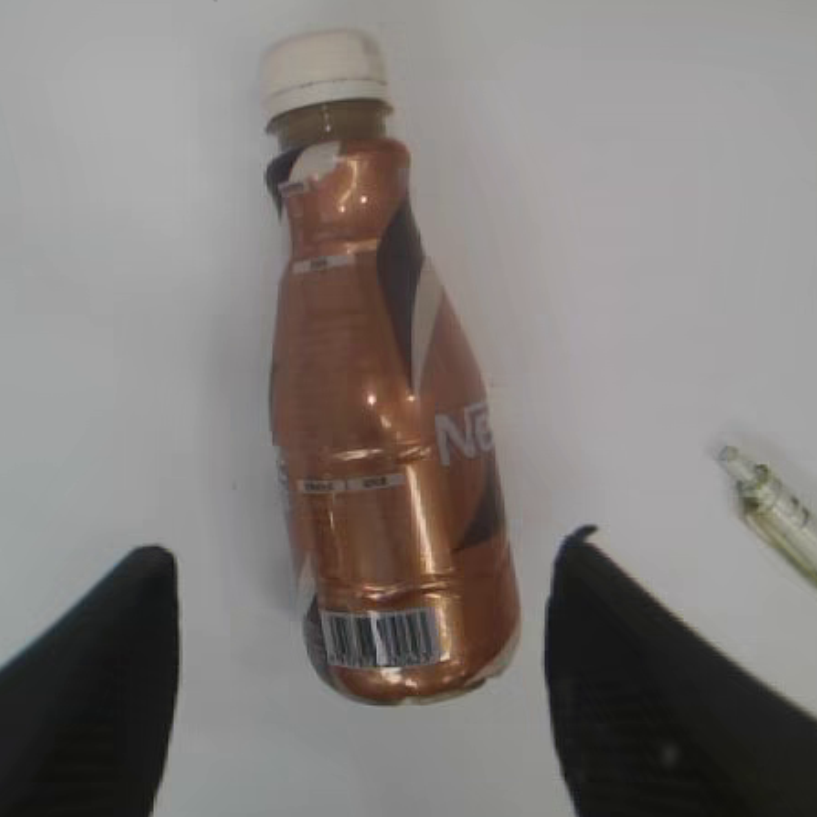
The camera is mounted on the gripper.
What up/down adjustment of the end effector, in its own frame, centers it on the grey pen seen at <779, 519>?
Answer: Down by 6.4 centimeters
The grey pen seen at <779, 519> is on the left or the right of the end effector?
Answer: Right
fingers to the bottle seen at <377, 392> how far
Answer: 9.2 centimeters
